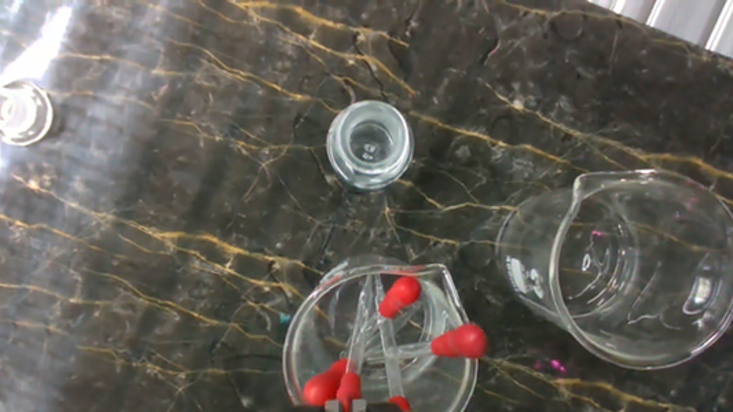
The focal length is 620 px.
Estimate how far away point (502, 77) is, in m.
0.368
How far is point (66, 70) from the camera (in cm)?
36.7
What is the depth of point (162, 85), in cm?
36.7
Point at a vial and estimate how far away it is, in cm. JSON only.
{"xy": [369, 135], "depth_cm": 30.2}
